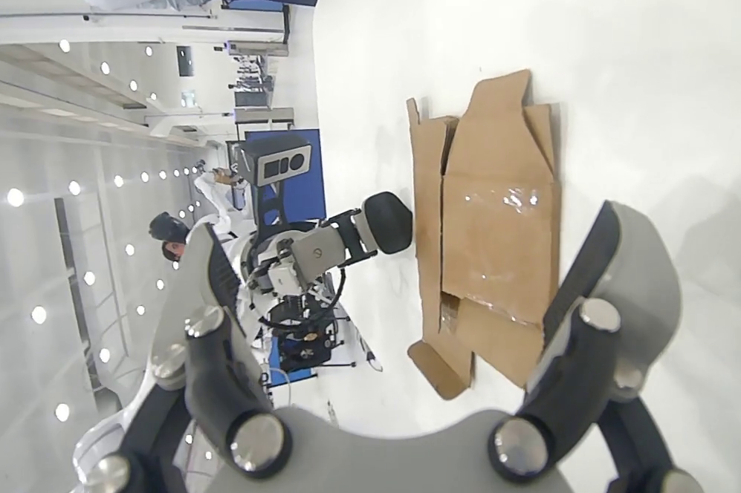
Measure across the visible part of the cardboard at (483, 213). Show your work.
Real span ≈ 17.5 cm
Endpoints: (483, 81), (484, 358)
Span in pixels = √((484 − 483)² + (358 − 81)²) = 277 px
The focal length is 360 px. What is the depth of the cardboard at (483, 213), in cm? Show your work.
Depth = focal length × real span ÷ span in pixels = 360 × 17.5 ÷ 277 = 22.7 cm
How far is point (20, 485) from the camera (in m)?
3.602
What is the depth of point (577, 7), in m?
0.155
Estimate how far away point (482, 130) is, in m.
0.208
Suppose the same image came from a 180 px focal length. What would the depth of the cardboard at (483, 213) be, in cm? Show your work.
Depth = focal length × real span ÷ span in pixels = 180 × 17.5 ÷ 277 = 11.4 cm
